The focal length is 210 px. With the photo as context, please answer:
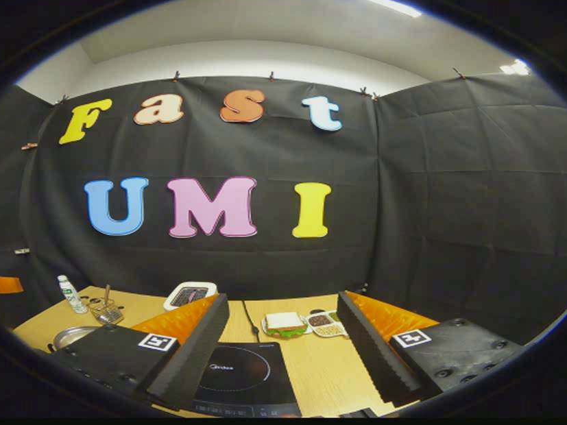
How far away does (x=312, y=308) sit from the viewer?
2.366 feet

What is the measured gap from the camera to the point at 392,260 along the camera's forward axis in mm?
895

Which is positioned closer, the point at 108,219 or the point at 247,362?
the point at 247,362

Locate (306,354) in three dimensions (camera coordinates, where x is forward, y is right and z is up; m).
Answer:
(0.413, 0.064, -0.420)

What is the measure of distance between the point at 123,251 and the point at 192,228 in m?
0.402

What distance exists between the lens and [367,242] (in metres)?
1.009

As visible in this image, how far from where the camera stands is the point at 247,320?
0.620 metres

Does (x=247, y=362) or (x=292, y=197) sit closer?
(x=247, y=362)

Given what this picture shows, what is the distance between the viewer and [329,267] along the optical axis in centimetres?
96.9

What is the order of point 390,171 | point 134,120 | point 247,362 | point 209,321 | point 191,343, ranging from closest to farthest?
point 191,343, point 209,321, point 247,362, point 134,120, point 390,171

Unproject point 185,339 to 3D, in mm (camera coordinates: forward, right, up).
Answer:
(71, -47, -68)

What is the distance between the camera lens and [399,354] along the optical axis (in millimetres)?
53

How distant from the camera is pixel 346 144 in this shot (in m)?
0.952

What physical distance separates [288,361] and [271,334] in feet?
0.478

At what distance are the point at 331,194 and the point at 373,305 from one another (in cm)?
86.8

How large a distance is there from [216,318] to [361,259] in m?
1.030

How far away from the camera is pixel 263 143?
86.8cm

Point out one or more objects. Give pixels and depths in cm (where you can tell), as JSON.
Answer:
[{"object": "induction cooktop", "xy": [244, 377], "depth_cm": 28.3}, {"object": "pot", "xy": [70, 336]}]
